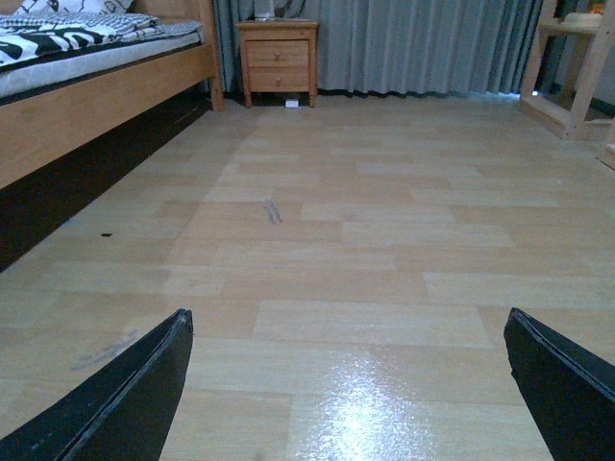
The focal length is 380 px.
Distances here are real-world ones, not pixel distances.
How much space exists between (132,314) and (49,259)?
38.8 cm

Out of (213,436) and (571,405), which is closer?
(571,405)

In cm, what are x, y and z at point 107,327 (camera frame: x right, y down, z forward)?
(-43.4, 20.2, 82.1)

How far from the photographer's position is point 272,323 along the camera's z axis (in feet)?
2.760

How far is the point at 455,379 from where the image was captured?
2.318 ft

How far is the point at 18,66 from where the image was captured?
36.76 inches

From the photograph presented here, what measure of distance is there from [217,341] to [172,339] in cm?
74.4

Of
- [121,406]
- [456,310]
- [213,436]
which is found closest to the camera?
[121,406]

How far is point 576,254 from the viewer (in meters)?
1.073

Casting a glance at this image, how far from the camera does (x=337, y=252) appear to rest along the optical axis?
1.093 m

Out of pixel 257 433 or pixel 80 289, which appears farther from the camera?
pixel 80 289

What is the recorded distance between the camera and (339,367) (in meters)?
0.735

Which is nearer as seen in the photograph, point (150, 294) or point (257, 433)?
point (257, 433)

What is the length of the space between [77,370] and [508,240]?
1.139 metres

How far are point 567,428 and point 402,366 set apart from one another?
695 millimetres

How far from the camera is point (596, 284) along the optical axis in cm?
95.1

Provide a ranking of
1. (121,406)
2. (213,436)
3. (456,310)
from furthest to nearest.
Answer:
1. (456,310)
2. (213,436)
3. (121,406)

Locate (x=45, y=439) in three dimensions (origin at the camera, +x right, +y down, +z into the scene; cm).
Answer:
(-4.3, 3.3, 6.2)

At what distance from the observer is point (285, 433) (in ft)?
2.013

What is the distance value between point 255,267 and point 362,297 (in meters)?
0.298

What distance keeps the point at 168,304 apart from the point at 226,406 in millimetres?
323

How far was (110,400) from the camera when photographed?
7.0 centimetres

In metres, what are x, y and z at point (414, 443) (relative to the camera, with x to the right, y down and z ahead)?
(0.168, 0.329, 0.599)
